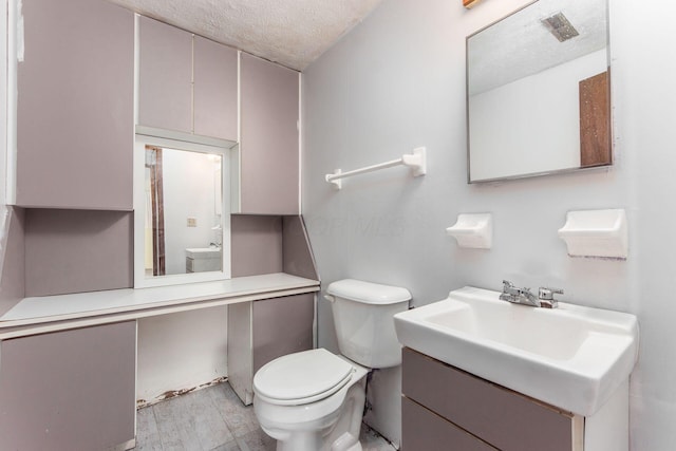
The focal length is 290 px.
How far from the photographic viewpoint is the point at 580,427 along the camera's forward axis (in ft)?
1.84

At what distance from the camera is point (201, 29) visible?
1.67 m

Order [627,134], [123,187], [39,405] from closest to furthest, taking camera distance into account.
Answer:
[627,134]
[39,405]
[123,187]

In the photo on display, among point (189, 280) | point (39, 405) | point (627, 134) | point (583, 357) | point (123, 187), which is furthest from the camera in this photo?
point (189, 280)

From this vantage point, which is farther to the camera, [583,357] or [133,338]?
[133,338]

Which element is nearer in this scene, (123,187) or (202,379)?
(123,187)

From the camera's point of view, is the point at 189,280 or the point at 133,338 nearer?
the point at 133,338

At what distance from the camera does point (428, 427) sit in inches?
31.9

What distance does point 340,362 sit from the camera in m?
1.35

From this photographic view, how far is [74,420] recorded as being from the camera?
48.4 inches

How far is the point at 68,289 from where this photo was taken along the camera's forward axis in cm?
154

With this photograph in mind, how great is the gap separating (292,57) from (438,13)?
3.50 ft

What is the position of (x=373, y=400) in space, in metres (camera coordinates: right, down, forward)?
(0.19, 0.94, 1.56)

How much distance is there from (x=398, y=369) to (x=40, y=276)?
1863mm

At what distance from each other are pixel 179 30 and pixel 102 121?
687 millimetres

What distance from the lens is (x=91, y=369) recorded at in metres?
1.26

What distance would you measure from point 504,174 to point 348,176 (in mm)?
826

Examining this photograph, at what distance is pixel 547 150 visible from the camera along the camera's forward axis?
92 centimetres

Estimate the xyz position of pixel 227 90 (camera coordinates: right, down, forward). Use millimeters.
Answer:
(-693, -849, 1825)

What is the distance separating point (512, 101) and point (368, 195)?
768 millimetres

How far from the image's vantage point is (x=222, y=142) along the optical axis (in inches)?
74.5

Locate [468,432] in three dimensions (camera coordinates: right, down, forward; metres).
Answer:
(0.32, 0.51, 0.72)

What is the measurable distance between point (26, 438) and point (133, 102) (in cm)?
154
